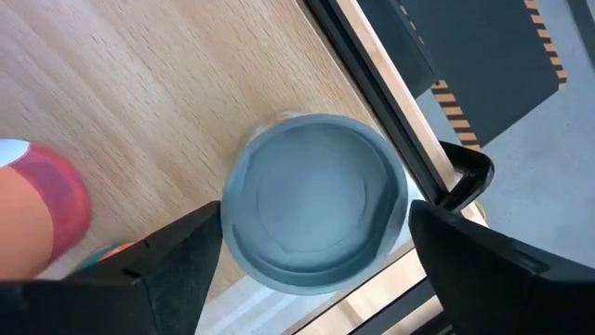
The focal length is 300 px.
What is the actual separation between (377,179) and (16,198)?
133 mm

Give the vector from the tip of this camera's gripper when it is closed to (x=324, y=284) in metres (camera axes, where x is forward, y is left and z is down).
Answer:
(0.004, 0.000, 0.025)

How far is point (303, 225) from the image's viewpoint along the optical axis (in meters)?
0.118

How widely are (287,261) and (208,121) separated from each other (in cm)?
8.0

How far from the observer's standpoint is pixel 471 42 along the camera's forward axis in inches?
41.79

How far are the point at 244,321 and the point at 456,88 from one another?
1.157m

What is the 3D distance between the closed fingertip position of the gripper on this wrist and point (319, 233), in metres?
0.012

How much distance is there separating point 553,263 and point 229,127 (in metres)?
0.134

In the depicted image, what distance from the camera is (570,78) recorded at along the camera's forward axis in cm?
116.9

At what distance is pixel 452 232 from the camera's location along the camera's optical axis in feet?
0.274

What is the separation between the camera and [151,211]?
6.24 inches

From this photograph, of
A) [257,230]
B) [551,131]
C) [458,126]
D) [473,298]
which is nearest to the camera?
[473,298]

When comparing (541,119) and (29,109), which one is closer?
(29,109)

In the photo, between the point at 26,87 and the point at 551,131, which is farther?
the point at 551,131

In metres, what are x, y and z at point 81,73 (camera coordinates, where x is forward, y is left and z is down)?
(0.142, 0.101, -0.044)

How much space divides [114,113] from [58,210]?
50mm

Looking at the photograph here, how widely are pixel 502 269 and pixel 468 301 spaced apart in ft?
0.054

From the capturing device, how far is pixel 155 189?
0.157 meters

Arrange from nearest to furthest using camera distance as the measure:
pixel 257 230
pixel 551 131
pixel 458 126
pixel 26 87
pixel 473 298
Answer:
pixel 473 298
pixel 257 230
pixel 26 87
pixel 458 126
pixel 551 131

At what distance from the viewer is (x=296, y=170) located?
0.113 meters

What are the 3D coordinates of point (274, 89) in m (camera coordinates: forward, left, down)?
(0.154, 0.011, -0.039)

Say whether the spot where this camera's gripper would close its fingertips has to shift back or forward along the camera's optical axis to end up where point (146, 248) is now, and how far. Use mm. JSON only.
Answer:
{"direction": "back", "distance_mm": 39}

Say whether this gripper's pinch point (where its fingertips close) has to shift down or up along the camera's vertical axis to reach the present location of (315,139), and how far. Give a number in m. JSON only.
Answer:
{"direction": "up", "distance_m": 0.029}

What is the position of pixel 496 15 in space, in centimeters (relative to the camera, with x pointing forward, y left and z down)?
(105.8, -70.6, -53.3)

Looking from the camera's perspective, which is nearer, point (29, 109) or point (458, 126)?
point (29, 109)

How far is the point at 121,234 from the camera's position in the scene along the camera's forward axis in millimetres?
159

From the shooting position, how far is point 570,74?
1.165m
